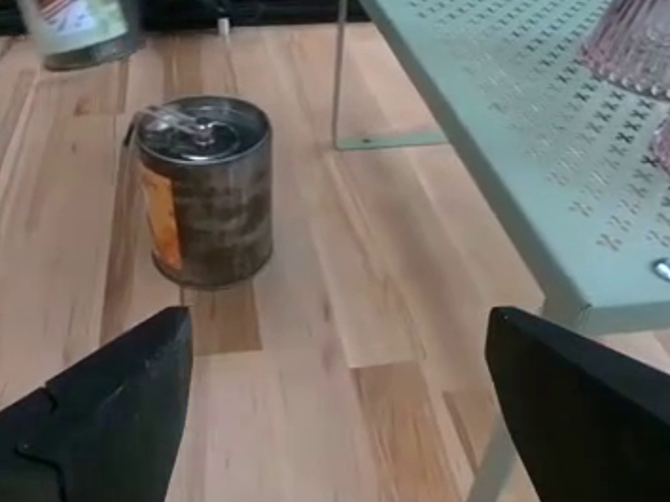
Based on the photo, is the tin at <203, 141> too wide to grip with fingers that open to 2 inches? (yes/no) Yes.
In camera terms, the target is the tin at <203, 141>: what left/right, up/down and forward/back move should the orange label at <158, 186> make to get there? Right: 0.9 inches; up: 1.0 inches; forward: 0.2 inches.
